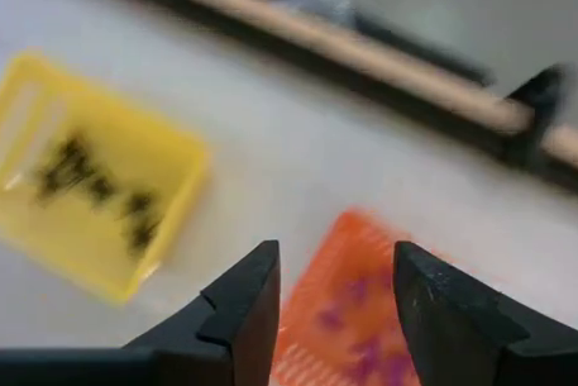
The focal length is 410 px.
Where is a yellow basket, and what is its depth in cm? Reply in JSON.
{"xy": [77, 172], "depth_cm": 31.7}
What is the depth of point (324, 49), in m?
0.300
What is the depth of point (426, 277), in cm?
8.5
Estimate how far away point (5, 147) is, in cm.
31.3
